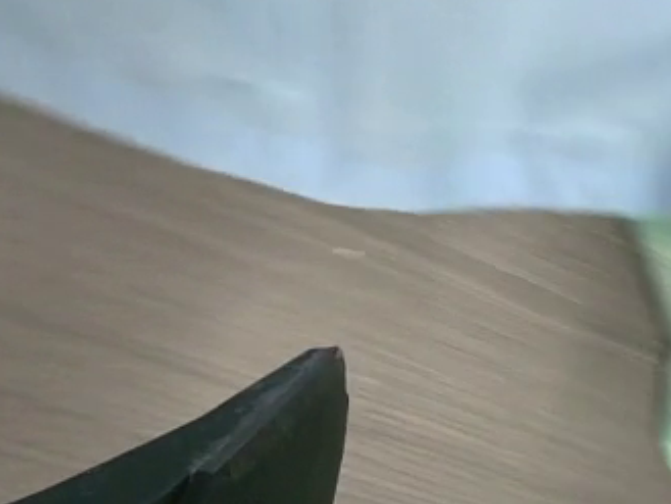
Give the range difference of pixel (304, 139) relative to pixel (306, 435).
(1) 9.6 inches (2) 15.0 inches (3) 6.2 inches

(3)

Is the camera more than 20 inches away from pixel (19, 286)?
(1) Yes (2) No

(2)

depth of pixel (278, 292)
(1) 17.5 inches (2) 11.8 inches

(2)

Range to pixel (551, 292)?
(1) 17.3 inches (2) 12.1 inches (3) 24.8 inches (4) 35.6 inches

(2)

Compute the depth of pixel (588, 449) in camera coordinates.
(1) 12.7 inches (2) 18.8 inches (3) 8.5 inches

(1)

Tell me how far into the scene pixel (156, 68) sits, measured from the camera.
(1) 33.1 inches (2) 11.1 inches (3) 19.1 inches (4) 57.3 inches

(2)

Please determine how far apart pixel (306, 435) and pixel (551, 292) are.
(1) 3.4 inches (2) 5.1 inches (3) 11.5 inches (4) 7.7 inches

(4)

